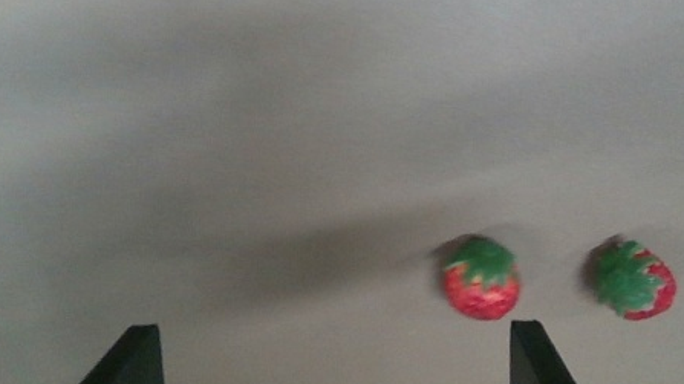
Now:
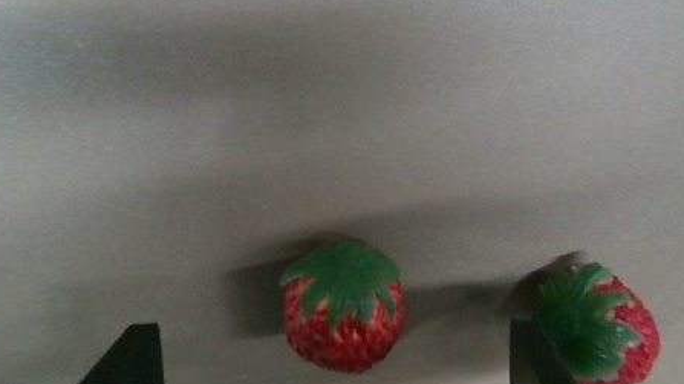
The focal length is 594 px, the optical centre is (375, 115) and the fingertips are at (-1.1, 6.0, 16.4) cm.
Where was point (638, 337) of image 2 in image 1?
[664, 282]
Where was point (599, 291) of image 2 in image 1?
[638, 257]
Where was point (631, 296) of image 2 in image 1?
[657, 258]
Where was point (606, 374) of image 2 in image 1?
[645, 306]
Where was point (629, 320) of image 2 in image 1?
[658, 272]
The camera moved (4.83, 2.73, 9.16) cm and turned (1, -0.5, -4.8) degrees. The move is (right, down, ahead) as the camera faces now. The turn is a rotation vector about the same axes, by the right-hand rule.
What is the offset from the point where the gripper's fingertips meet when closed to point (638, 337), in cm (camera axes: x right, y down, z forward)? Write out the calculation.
In image 1: (664, 282)
Lens distortion: small, but the shift is too small to rely on once the turn is undone
Depth ≈ 14.4 cm
Right of the camera = (x - centre x) · depth / focal length = (638 - 375) · 14.4 / 594 = 6.4 cm
Down from the camera = (y - centre y) · depth / focal length = (337 - 115) · 14.4 / 594 = 5.4 cm
Offset = (right, down, depth) - fingertips = (6.4, 5.4, 14.4) - (-1.1, 6.0, 16.4) = (7.5, -0.6, -2.0) cm
Between the fingers? no
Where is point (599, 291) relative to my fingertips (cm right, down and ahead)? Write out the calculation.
In image 1: (638, 257)
Lens distortion: small, but the shift is too small to rely on once the turn is undone
Depth ≈ 15.2 cm
Right of the camera = (x - centre x) · depth / focal length = (599 - 375) · 15.2 / 594 = 5.7 cm
Down from the camera = (y - centre y) · depth / focal length = (291 - 115) · 15.2 / 594 = 4.5 cm
Offset = (right, down, depth) - fingertips = (5.7, 4.5, 15.2) - (-1.1, 6.0, 16.4) = (6.8, -1.5, -1.2) cm
Between the fingers? no
